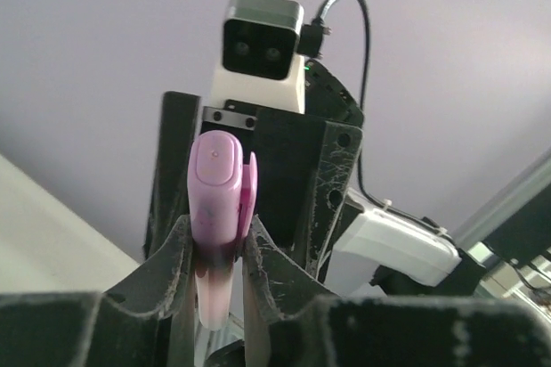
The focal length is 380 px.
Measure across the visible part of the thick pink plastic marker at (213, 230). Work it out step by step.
Actual span ≈ 1.7 cm
Edges: (191, 230), (247, 230)
Span in pixels = 247 - 191 = 56 px
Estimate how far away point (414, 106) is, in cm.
69.4
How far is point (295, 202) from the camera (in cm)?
23.0
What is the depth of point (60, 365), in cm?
3.1
